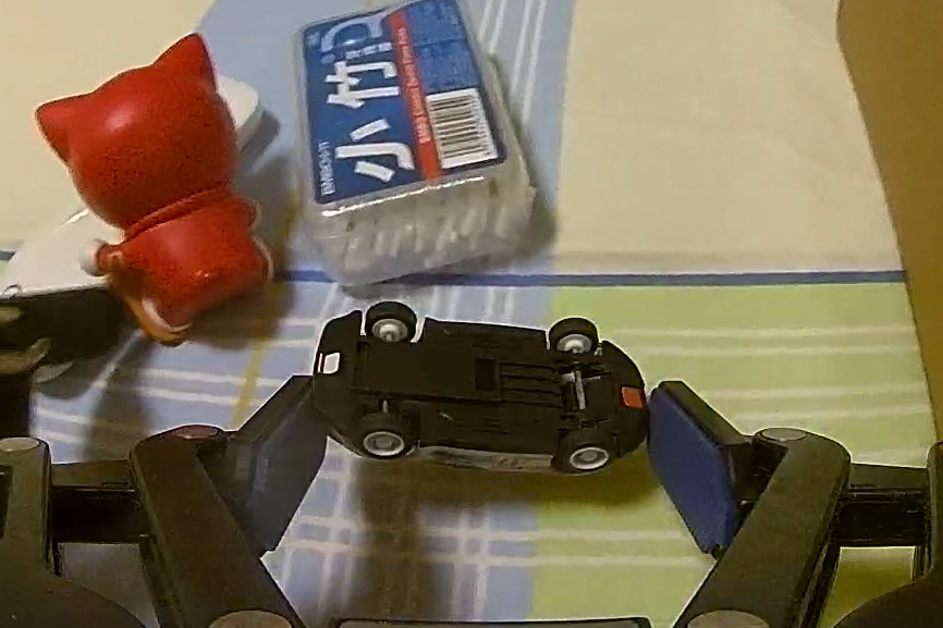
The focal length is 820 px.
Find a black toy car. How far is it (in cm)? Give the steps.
Position in the image: (463, 393)
Opposite edges: (474, 464), (486, 324)
Span in the image = sqrt((486 - 474)^2 + (464 - 324)^2) = 141 px
Real span ≈ 2.4 cm
Distance = focal length * real span / span in the image = 820 * 2.4 / 141 = 14.0 cm
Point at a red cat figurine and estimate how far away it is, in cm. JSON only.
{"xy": [148, 148], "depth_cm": 18.3}
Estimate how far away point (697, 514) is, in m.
0.105
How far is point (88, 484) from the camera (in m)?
0.083
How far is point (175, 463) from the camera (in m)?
0.087
